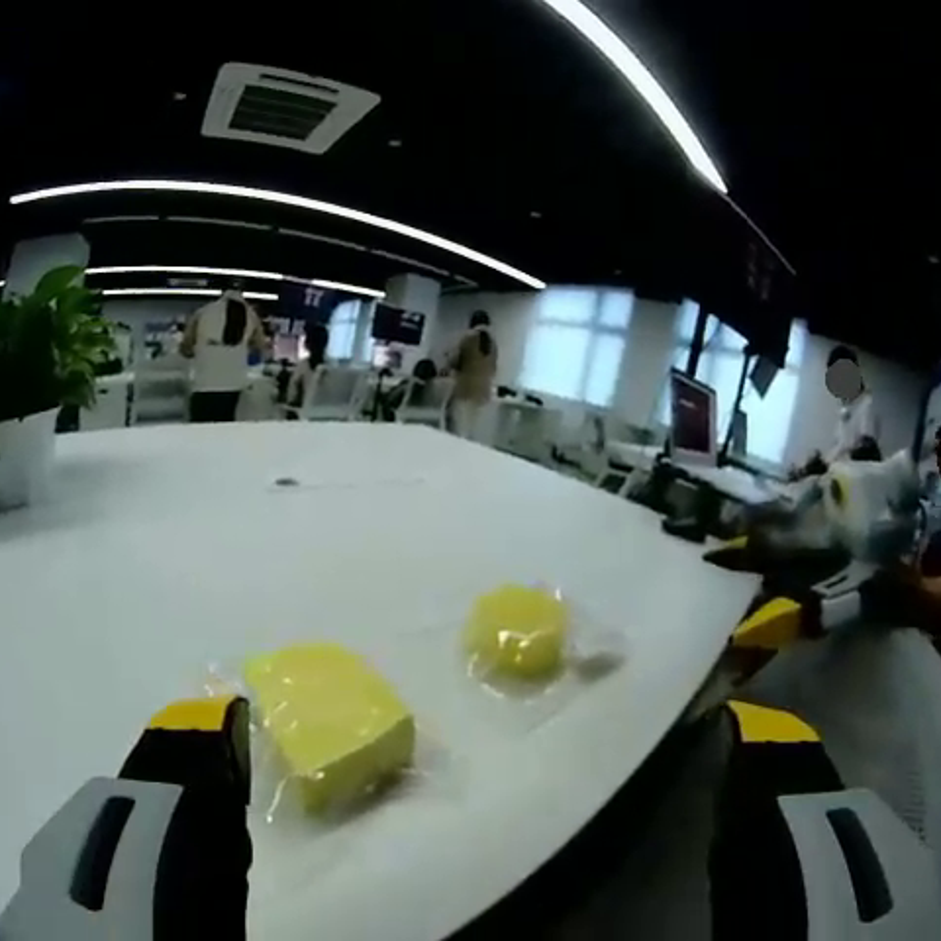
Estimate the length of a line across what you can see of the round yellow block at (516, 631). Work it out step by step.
Physical size ≈ 7.2 cm
Endpoints: (469, 622), (564, 641)
Size in the image = √((564 - 469)² + (641 - 622)²) = 97 px
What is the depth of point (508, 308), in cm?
553.3
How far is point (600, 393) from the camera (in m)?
4.847
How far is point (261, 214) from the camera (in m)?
3.321
